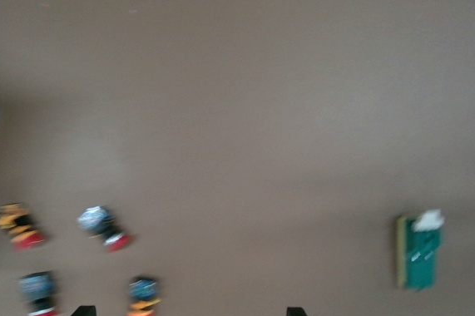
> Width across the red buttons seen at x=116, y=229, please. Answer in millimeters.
43 millimeters
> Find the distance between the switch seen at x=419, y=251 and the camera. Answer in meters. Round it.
0.53 meters
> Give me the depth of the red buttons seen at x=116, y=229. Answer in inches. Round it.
21 inches
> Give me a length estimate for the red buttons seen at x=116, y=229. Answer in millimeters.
86 millimeters
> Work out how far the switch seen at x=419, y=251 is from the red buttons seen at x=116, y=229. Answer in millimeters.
503 millimeters
